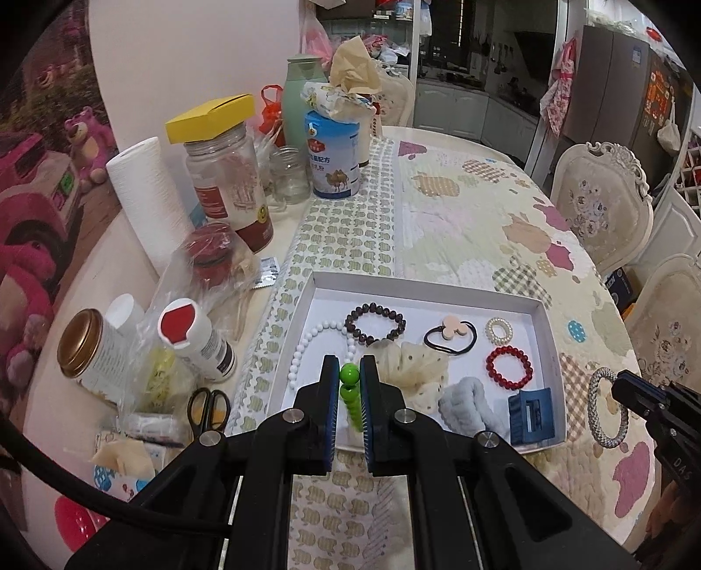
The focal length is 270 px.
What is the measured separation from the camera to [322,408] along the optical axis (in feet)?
0.290

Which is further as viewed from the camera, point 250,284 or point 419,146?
point 419,146

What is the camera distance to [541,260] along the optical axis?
419 mm

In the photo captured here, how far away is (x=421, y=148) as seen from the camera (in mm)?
703

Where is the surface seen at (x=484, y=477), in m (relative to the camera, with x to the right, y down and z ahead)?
(0.036, 0.049, 0.053)

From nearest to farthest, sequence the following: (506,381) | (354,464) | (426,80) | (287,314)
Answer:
(354,464), (506,381), (287,314), (426,80)

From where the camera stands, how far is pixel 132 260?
0.295 m

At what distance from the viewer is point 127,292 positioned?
28.6 centimetres

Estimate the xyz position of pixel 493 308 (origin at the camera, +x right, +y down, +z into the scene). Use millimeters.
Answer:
(206, 21, 350)

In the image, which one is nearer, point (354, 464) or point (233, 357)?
point (354, 464)

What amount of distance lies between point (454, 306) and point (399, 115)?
1.350m

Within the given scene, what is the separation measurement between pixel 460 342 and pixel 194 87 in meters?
0.632

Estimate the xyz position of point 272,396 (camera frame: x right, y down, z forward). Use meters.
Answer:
(-0.081, 0.105, 0.257)

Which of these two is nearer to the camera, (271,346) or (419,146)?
(271,346)

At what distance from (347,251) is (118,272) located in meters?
0.354

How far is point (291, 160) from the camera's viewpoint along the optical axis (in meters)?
0.470

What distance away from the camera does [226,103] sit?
0.804ft

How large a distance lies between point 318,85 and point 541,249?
1.738 feet

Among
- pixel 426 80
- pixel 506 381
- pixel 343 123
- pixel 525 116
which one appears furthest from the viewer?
pixel 426 80

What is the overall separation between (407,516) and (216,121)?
484 millimetres

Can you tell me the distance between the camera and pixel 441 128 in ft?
9.008

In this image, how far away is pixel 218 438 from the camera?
0.067 metres

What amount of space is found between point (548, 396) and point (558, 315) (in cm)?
17.4
